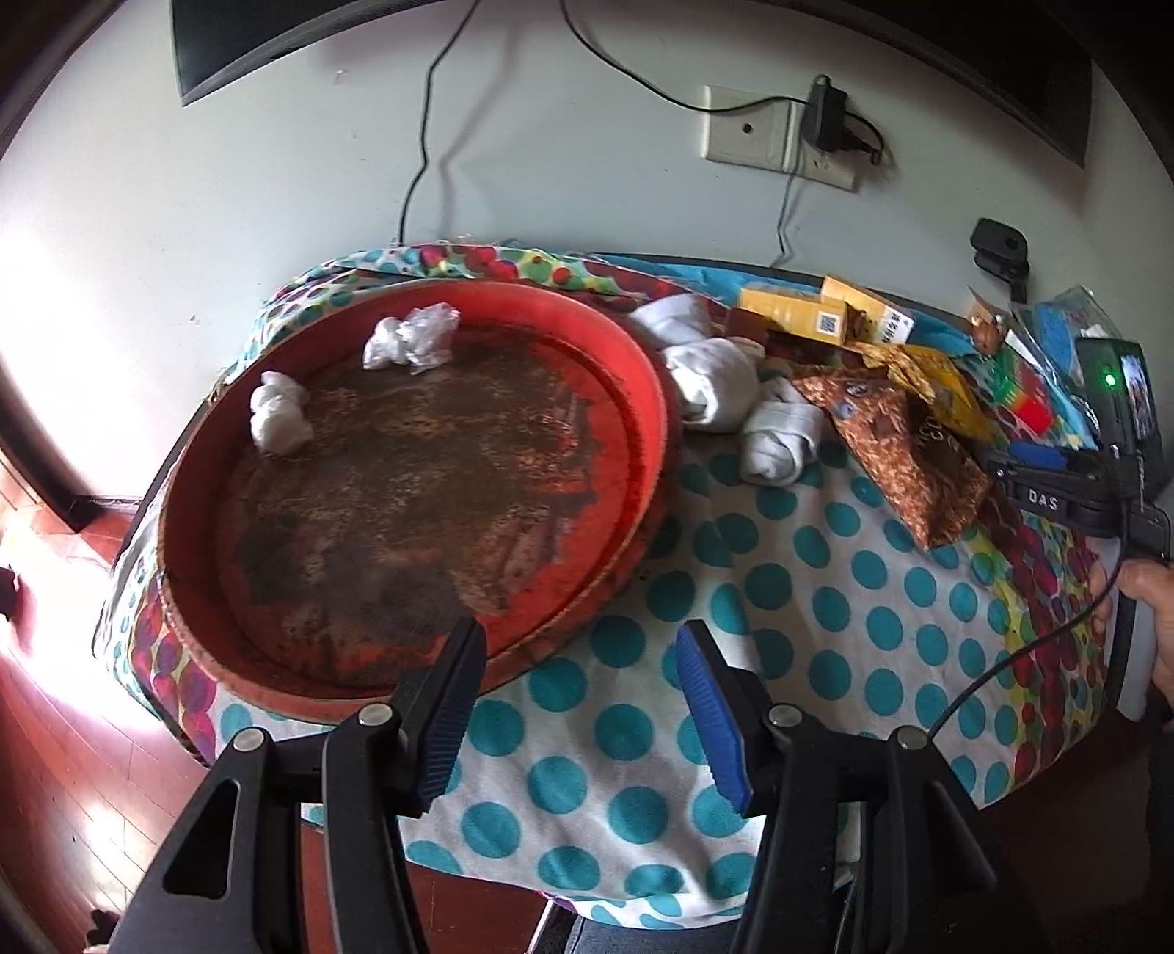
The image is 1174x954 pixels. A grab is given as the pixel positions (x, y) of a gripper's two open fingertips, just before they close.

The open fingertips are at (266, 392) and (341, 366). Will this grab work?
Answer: No

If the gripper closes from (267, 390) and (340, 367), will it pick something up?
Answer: No

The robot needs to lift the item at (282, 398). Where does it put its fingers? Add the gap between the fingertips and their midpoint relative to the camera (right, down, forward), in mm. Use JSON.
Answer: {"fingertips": [[242, 443], [329, 393]], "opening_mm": 77, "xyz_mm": [-212, -64, 270]}

